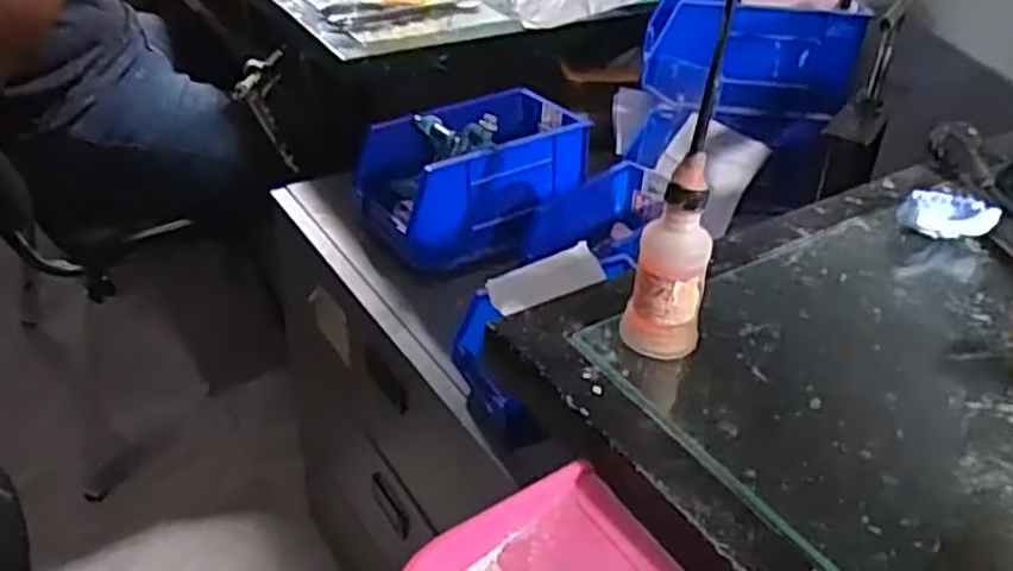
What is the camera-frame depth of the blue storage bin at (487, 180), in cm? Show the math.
Edges: (355, 192), (591, 129)
Real size parallel to the image plane: about 25.1 cm
Size in the image = sqrt((591 - 355)^2 + (192 - 129)^2) = 244 px
Focal length: about 830 px
Distance = focal length * real size / size in the image = 830 * 25.1 / 244 = 85.4 cm
